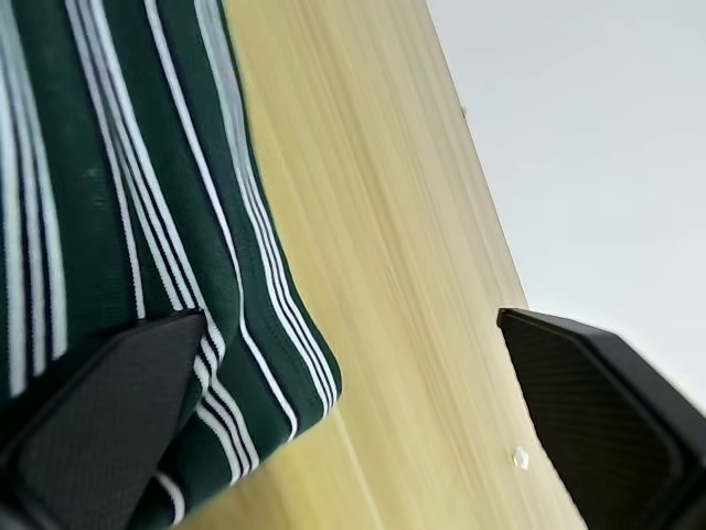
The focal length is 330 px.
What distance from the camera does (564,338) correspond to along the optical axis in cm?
6.9

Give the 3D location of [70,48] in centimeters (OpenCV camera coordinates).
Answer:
(-7.3, -6.2, 8.4)

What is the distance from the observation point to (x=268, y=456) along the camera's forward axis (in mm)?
107

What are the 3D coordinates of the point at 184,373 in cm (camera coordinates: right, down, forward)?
(-4.1, 2.1, 8.2)

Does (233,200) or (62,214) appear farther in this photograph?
(233,200)

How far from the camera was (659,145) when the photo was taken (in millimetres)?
488

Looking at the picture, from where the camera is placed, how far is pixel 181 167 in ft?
0.34

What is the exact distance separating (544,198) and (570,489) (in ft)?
1.99

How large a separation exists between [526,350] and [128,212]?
0.11 meters

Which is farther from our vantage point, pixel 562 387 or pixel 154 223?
pixel 154 223

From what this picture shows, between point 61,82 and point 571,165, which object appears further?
point 571,165

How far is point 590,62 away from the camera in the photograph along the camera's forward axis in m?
0.51

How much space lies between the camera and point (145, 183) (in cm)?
9.5

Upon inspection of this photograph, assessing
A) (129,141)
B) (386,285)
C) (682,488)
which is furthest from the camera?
(386,285)

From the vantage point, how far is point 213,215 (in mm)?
110

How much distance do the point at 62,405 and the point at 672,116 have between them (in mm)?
710

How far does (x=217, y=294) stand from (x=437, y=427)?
172mm

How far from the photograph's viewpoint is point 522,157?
0.58 m

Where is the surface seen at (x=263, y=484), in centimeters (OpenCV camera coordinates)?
(-2.8, 6.0, 10.3)

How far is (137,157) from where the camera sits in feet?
0.31

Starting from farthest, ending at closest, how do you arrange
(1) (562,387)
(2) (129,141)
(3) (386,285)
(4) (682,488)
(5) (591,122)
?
(5) (591,122)
(3) (386,285)
(2) (129,141)
(1) (562,387)
(4) (682,488)

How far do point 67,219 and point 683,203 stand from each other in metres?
0.70

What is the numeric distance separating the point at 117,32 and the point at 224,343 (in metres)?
0.10
